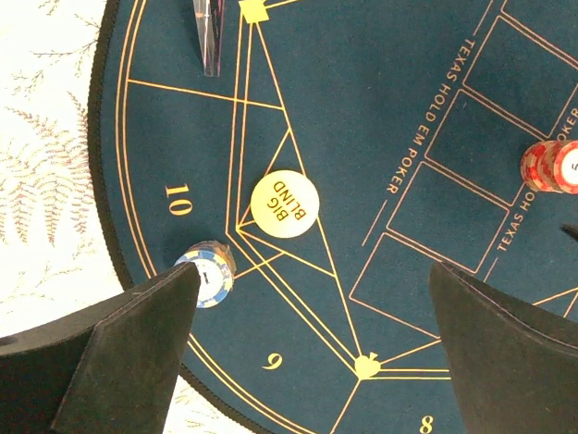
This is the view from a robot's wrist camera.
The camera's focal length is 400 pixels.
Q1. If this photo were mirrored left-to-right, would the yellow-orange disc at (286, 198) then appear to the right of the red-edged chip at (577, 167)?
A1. Yes

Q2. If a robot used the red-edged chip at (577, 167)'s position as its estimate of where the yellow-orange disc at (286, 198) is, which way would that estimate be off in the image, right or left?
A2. Right

